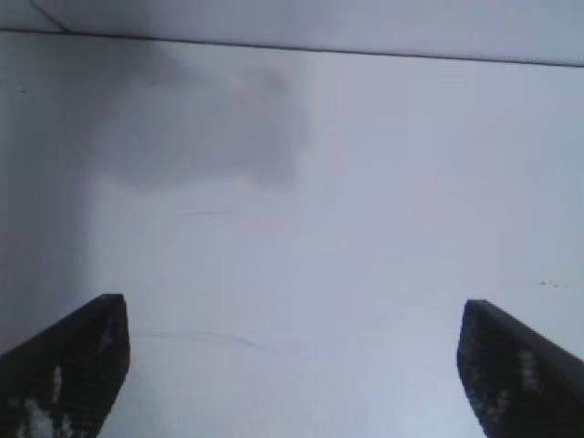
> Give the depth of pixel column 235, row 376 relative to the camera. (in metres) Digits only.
0.278
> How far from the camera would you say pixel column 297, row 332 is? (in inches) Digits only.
11.0
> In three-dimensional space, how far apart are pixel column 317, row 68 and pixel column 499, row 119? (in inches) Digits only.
4.5
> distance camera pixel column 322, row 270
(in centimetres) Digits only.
28.0
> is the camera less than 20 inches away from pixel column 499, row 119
yes
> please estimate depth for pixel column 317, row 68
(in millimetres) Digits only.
284
